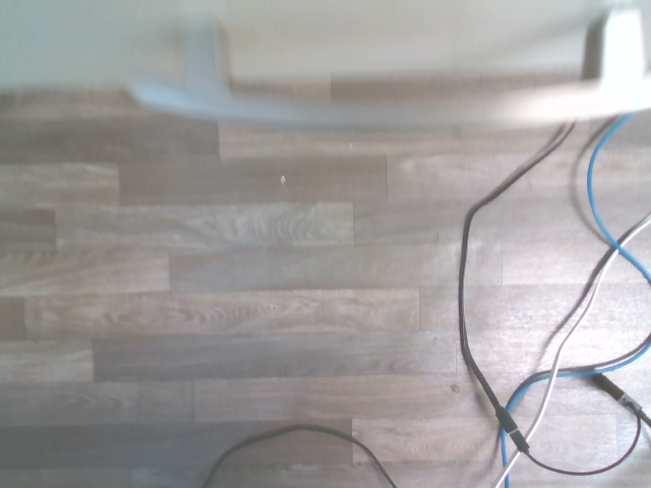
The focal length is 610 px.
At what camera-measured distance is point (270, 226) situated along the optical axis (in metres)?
0.920

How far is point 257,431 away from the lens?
36.91 inches

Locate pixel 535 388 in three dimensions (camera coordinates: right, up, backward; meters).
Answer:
(0.310, -0.223, -0.924)

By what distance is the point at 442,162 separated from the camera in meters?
0.913

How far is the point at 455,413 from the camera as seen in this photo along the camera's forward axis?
93.2 cm

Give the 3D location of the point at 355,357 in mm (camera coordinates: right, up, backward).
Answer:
(43, -178, -929)

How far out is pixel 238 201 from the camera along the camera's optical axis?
36.15 inches

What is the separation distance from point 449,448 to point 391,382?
0.435 ft

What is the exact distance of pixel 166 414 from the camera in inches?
36.97

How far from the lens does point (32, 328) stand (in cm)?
93.6

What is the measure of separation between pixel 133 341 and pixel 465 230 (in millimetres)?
524

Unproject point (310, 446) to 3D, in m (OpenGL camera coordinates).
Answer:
(-0.025, -0.315, -0.938)

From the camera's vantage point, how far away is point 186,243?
0.922 m

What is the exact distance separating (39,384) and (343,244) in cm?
50.7

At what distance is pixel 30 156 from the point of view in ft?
3.015

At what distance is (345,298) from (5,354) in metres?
0.519

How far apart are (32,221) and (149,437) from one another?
0.369m

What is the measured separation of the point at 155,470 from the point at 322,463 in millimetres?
255
